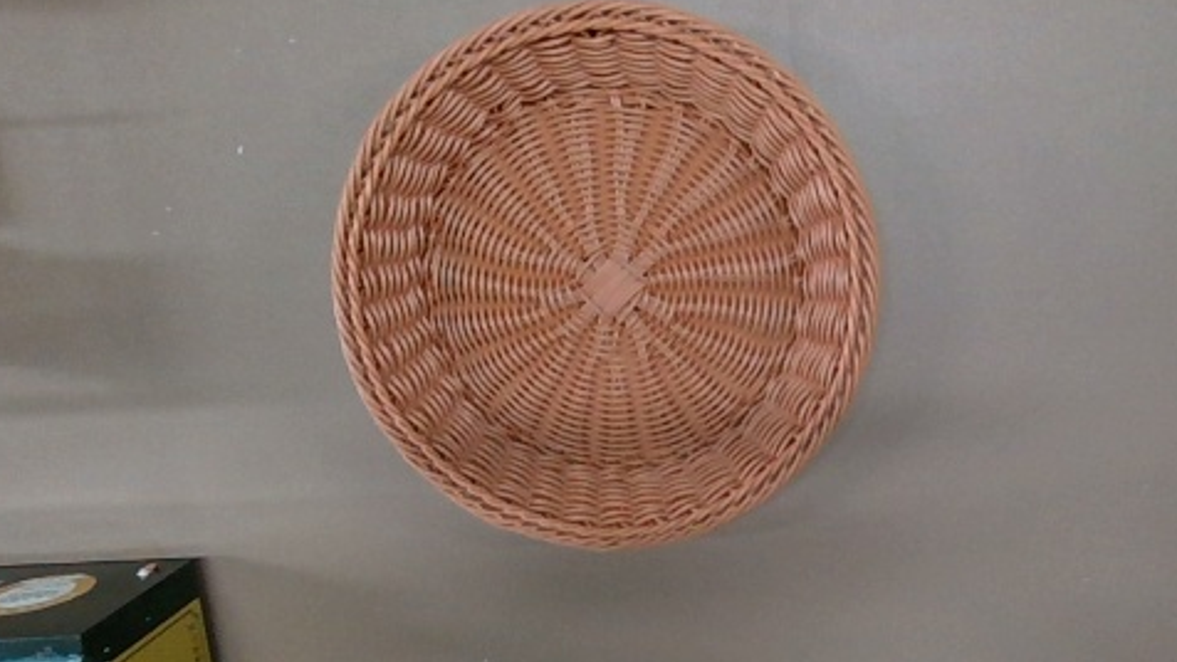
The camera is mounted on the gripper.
<question>For my lab report, what is the width of the basket seen at (607, 258)? (in centimeters)</question>
<answer>around 28.9cm</answer>
